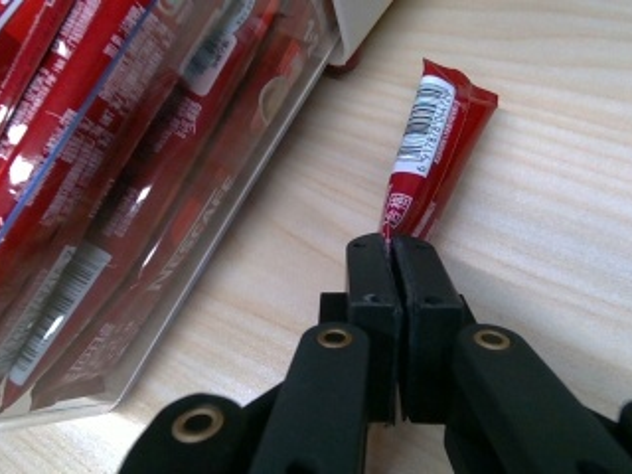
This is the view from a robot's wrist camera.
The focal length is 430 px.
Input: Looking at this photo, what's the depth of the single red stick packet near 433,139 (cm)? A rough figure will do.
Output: 11 centimeters
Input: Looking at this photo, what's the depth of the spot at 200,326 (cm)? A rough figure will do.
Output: 14 centimeters
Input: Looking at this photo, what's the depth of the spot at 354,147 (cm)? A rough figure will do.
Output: 15 centimeters
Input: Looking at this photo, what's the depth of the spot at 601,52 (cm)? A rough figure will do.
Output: 14 centimeters
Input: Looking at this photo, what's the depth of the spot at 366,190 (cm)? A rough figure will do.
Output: 14 centimeters
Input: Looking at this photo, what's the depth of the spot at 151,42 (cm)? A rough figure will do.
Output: 9 centimeters
